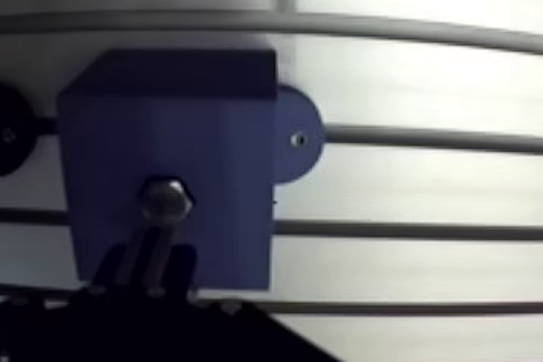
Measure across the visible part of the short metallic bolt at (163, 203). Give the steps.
Real size ≈ 1.7 cm
Endpoints: (142, 203), (192, 203)
Apparent size = 192 - 142 = 50 px
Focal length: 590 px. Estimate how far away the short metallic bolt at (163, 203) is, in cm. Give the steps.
Distance from the camera = focal length * real size / apparent size = 590 * 1.7 / 50 = 20.1 cm
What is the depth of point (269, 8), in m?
0.236
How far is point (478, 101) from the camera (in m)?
0.252
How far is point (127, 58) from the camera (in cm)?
23.0
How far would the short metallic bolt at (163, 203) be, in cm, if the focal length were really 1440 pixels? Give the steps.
Distance from the camera = focal length * real size / apparent size = 1440 * 1.7 / 50 = 49.0 cm
